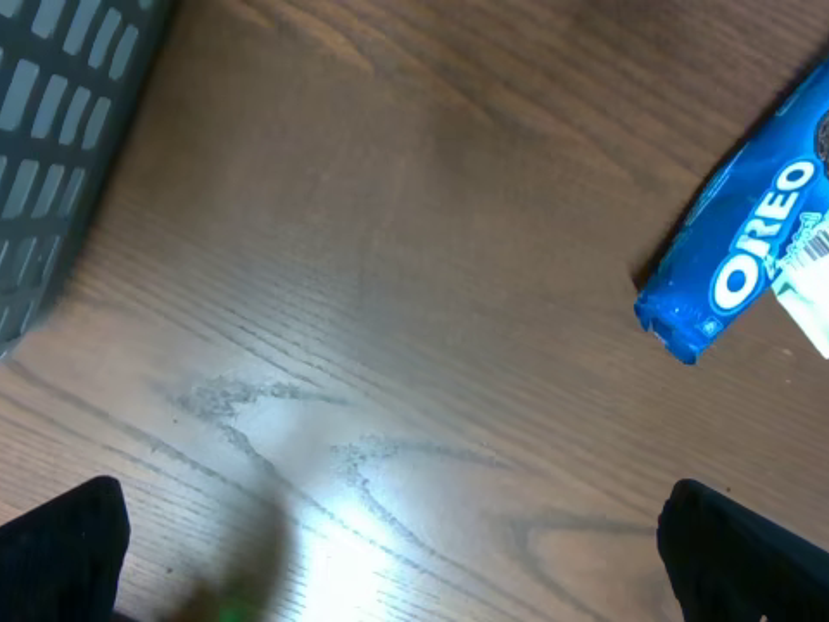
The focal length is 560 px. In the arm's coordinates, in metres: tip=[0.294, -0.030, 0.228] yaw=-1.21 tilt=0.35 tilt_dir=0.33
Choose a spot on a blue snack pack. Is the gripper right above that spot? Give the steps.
Blue snack pack: pixel (771, 192)
Spot straight below the gripper: (381, 326)
Offset right in the picture ~ 0.203 m
Offset up in the picture ~ 0.078 m
Picture right, in the arm's axes = (cos(yaw), sin(yaw)) = (cos(-1.21), sin(-1.21)) = (0.353, -0.936)
Picture up, in the arm's axes = (-sin(yaw), cos(yaw)) = (0.936, 0.353)
Move = offset right * picture right + offset up * picture up = 0.203 * (0.353, -0.936) + 0.078 * (0.936, 0.353) = (0.145, -0.162) m
New position = tip + move = (0.294, -0.030) + (0.145, -0.162) = (0.439, -0.192) m
Distance to move = sqrt(0.145**2 + (-0.162)**2) = 0.217 m
Lined up (within 0.02 m)? 0.217 >= 0.02, so no
